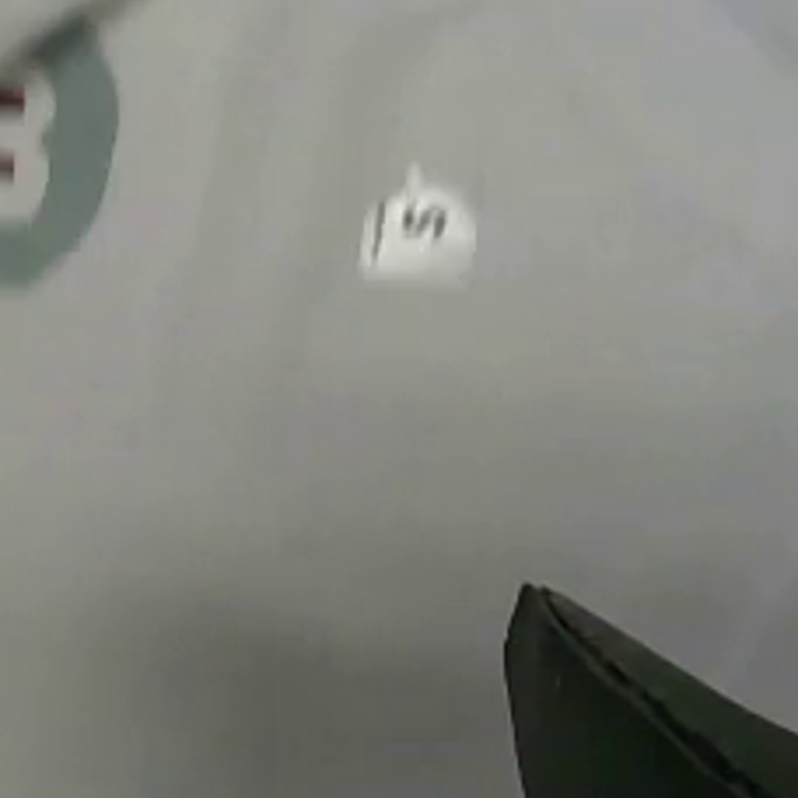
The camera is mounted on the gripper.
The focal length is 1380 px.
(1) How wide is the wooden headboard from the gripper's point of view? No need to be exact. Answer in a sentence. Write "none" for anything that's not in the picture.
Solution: none
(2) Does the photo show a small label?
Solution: yes
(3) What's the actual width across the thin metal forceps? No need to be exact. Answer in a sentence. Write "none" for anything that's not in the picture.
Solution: none
